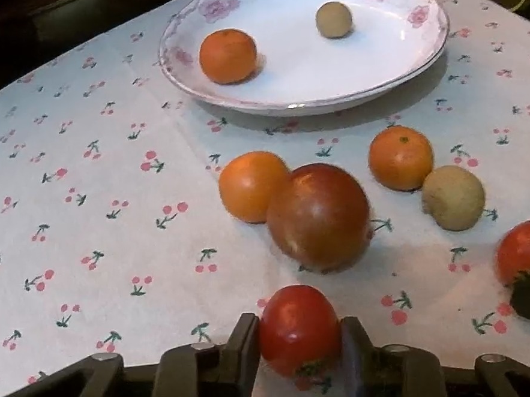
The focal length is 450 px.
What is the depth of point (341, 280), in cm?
18.9
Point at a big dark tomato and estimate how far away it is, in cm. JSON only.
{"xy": [319, 217], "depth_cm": 17.3}
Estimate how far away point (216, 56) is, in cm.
25.1
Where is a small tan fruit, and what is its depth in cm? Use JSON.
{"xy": [334, 19], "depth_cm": 27.9}
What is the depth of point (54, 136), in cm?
27.3
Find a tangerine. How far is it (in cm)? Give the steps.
Pixel: (227, 56)
Endpoints: (198, 57), (261, 57)
Span in the image = 261 - 198 = 63 px
Real span ≈ 3.8 cm
Depth = focal length × real span / span in the image = 450 × 3.8 / 63 = 27.1 cm
